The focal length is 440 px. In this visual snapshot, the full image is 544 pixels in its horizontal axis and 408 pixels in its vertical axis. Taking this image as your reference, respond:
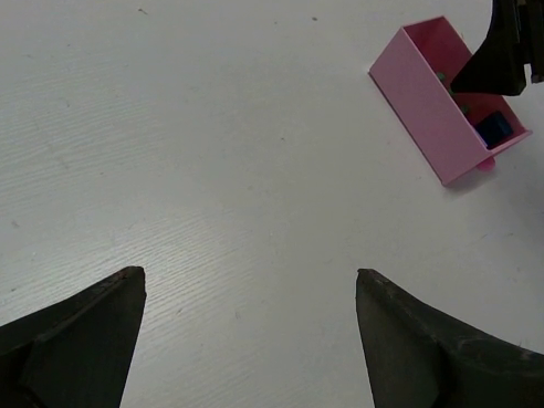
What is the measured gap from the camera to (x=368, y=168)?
0.473 meters

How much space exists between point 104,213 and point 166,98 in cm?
13.4

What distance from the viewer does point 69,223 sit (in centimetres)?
34.6

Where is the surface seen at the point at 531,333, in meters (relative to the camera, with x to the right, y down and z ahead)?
(0.276, 0.138, 0.456)

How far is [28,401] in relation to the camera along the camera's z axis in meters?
0.075

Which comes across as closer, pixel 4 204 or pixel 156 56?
pixel 4 204

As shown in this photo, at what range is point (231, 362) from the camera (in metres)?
0.343

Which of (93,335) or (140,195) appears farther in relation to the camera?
(140,195)

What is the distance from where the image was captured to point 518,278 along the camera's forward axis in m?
0.481

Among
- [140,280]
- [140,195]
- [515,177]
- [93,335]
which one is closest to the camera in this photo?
[93,335]

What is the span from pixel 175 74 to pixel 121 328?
0.362 m

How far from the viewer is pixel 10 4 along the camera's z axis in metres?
0.411

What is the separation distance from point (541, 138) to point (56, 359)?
664 mm

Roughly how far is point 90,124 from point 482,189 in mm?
436

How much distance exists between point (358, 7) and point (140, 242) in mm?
425

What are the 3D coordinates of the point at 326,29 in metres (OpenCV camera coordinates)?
(0.066, -0.213, 0.542)

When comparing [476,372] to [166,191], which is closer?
[476,372]

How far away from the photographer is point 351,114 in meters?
0.497

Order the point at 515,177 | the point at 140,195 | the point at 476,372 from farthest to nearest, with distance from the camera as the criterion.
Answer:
the point at 515,177
the point at 140,195
the point at 476,372

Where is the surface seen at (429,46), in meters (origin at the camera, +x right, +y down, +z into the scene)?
(0.187, -0.186, 0.528)

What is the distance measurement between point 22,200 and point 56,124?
7.7 centimetres

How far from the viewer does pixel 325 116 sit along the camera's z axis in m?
0.484

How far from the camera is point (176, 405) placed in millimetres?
317
